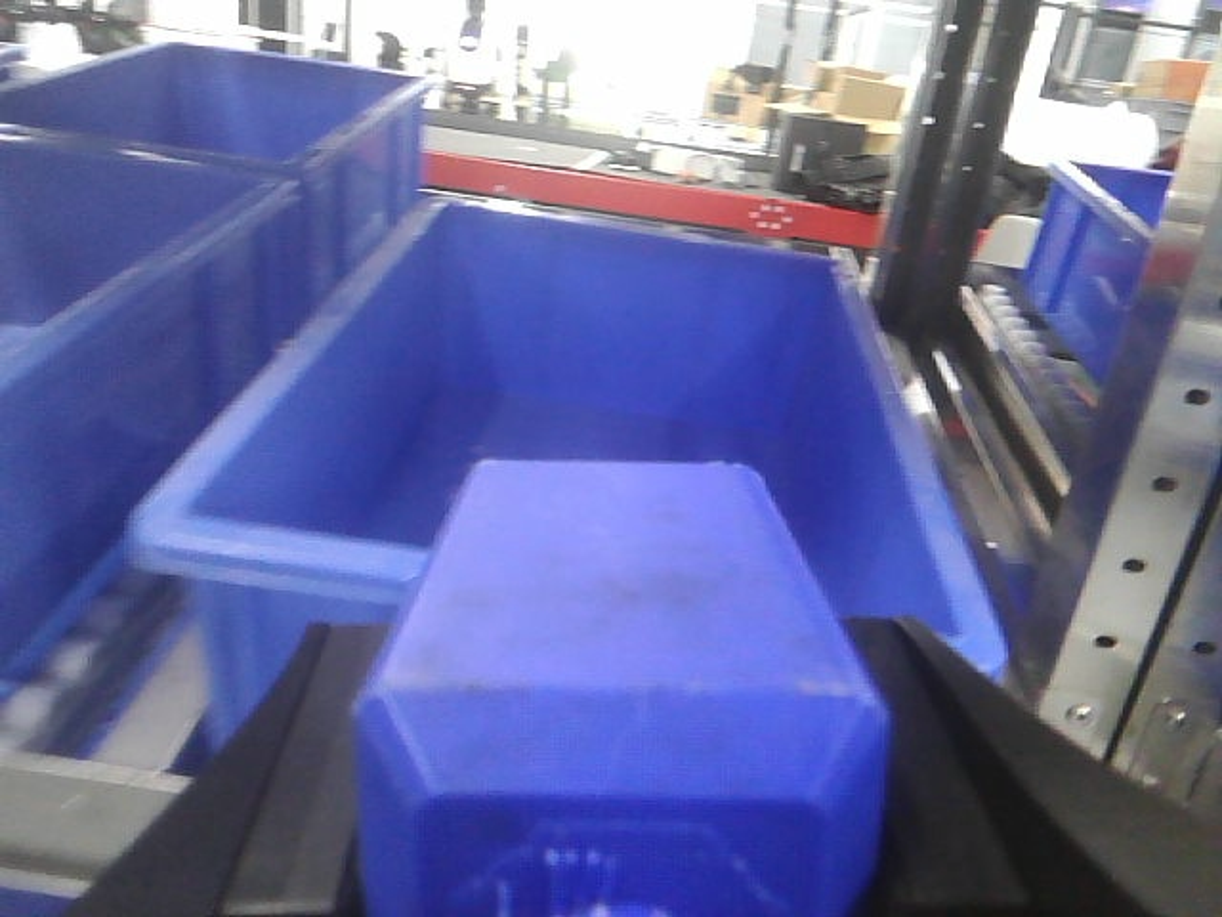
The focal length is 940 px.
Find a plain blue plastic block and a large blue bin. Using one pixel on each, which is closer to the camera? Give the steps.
Plain blue plastic block: pixel (621, 711), depth ~ 6.9 cm
Large blue bin: pixel (499, 333), depth ~ 79.1 cm
Depths: 6.9 < 79.1
Answer: plain blue plastic block
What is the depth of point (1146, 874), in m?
0.063
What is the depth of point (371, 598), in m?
0.373
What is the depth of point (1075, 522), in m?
0.522
